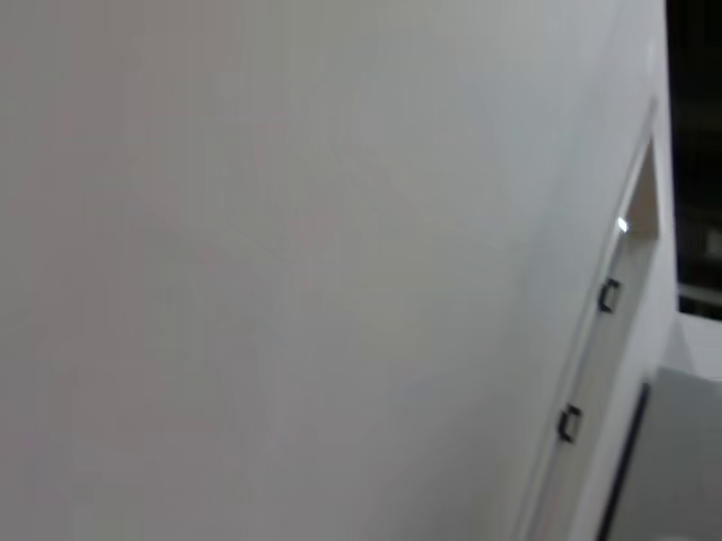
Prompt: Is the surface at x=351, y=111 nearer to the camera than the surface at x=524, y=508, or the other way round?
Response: The surface at x=351, y=111.

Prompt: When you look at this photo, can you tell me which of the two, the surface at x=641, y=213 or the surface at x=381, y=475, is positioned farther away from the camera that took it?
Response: The surface at x=641, y=213.

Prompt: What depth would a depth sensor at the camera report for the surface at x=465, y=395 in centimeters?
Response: 102.0 cm.

